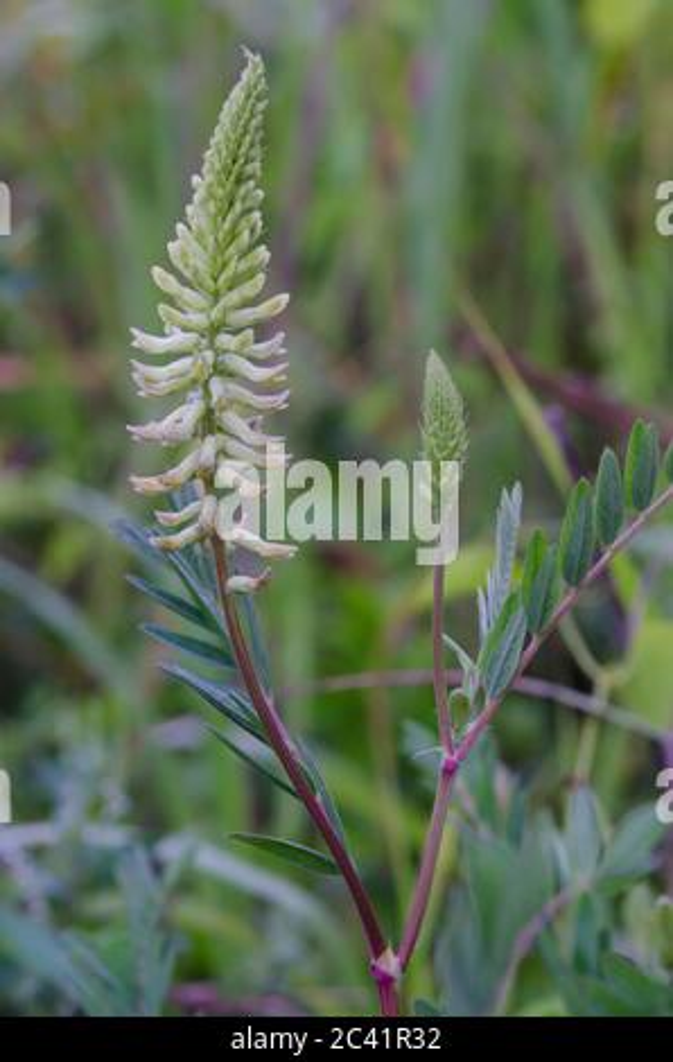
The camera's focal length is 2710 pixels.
Input: Is pixel (202,444) more in the foreground than pixel (141,900)? Yes or no?
Output: Yes
Input: Estimate the camera's range to the creamy white flower spike at (215,340). Report lengths in centimeters. Leave out the unit.
Output: 51.7
Input: What depth does the camera see the plant stem at (299,782) at? Report lengths in centimeters. Leave out the unit.
Output: 52.4
Input: Based on this photo, what's the distance between the creamy white flower spike at (215,340) and the plant stem at (299,782)? Report lengths in centimeters. Leave out the unit.
Output: 8.7
Input: Looking at this photo, what's the depth of pixel (224,434)? Report lengths in centimeters. Leave out the unit.
Output: 51.8
Input: How far does pixel (199,428) lie from the point of view of this shot? Report lengths in centimeters. Leave out the unit.
Output: 52.1
Input: Please estimate how far pixel (202,444) lies from pixel (224,434). Report lengths in centimeters. Leave out the unit.
Output: 0.7
